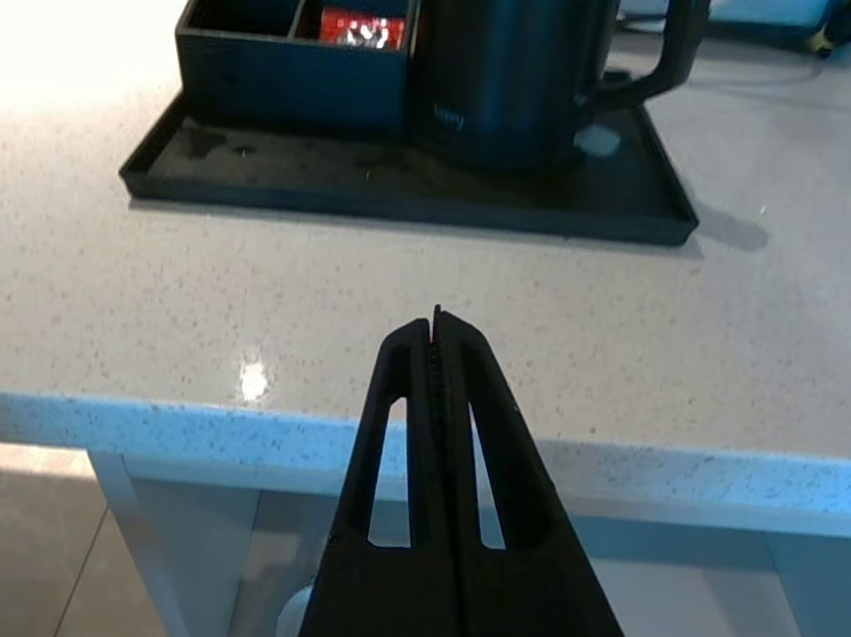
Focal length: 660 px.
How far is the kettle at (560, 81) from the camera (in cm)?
40.9
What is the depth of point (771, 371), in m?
0.315
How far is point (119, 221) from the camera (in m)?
0.377
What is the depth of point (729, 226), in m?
0.400
